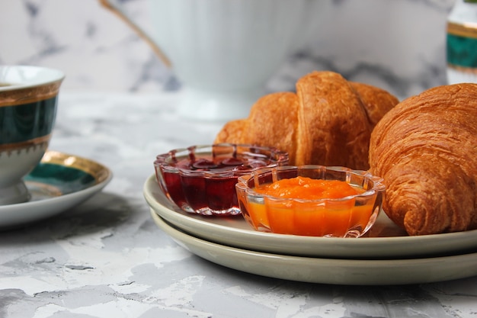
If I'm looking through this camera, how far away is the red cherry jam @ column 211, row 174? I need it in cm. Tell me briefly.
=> Around 62.0 cm.
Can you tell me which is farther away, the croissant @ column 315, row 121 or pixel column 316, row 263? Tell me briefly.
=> The croissant @ column 315, row 121, by depth.
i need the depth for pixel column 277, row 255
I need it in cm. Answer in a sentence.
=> Pixel column 277, row 255 sits about 53.5 cm away.
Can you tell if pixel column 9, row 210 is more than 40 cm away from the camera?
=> yep
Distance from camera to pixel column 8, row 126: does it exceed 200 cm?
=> nope
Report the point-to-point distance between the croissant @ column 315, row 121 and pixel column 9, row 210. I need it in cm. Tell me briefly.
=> Close to 19.6 cm.
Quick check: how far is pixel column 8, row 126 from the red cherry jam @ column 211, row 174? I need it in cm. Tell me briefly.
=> Roughly 12.7 cm.
